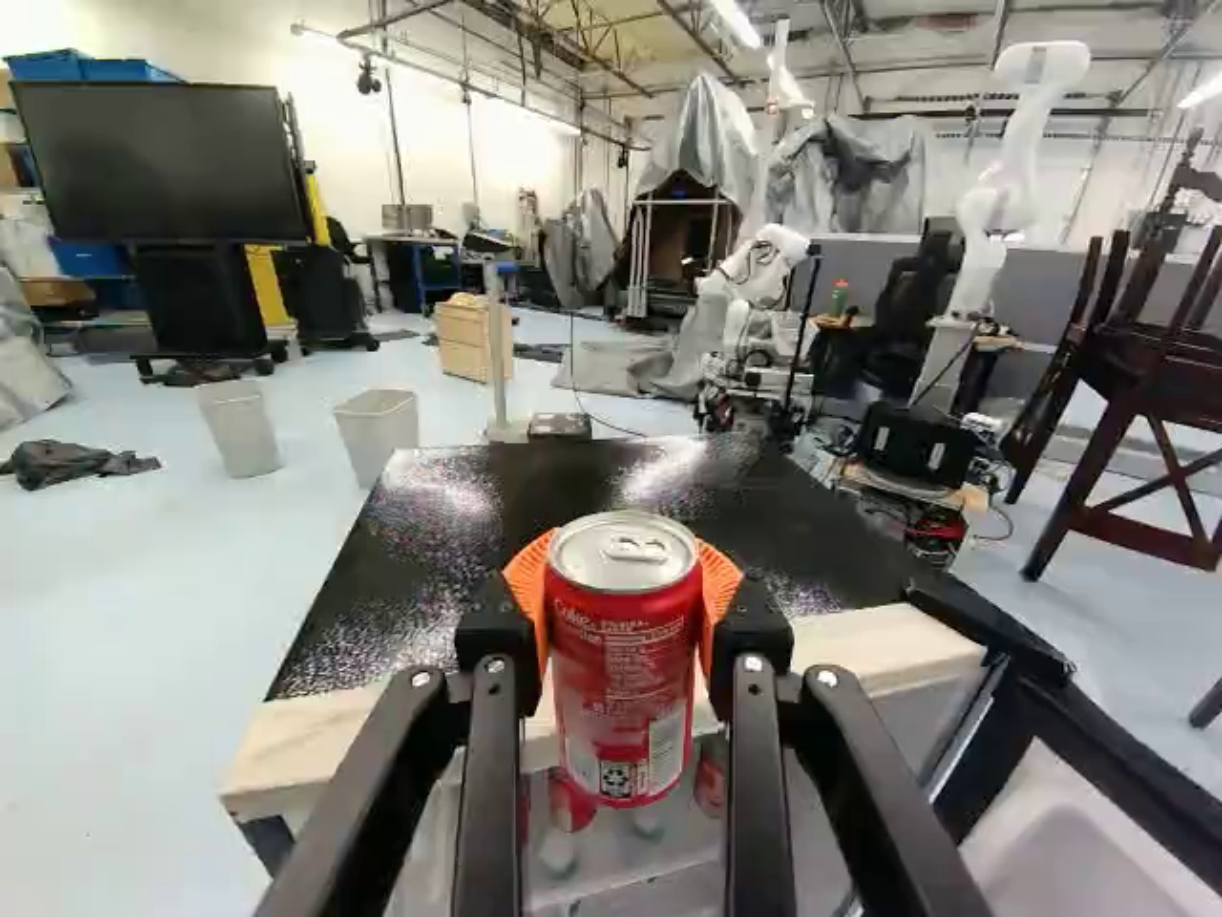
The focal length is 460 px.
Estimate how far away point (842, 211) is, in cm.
355.8
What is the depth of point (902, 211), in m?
3.43
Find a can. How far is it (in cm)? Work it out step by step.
Position in the image: (625, 721)
Edge pixels: (623, 511), (623, 807)
Apparent size = 807 − 511 = 296 px
Real size ≈ 11.1 cm
Depth = focal length × real size / apparent size = 460 × 11.1 / 296 = 17.2 cm
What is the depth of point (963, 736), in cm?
32.6
